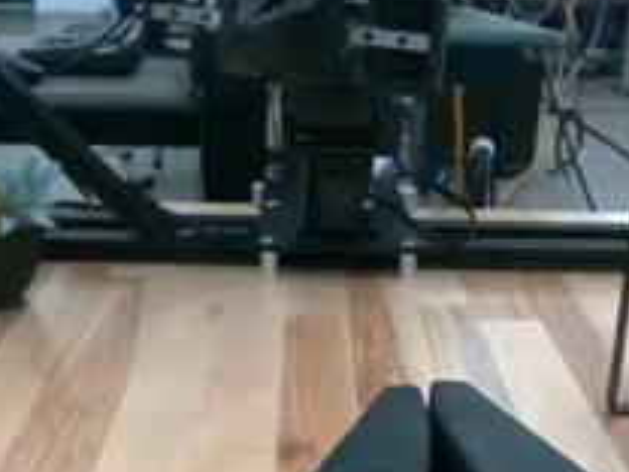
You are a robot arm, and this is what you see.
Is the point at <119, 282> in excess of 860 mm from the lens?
No.
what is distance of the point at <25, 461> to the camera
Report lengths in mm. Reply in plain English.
The camera is separated from the point at <25, 461> by 449 mm.
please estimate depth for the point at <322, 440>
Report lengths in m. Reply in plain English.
The point at <322, 440> lies at roughly 0.475 m from the camera.
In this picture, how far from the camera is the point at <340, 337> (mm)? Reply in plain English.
Relative to the camera, the point at <340, 337> sits at a depth of 583 mm.
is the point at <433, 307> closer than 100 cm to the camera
Yes.
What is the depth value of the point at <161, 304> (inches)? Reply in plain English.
In this image, the depth of the point at <161, 304> is roughly 24.5 in.
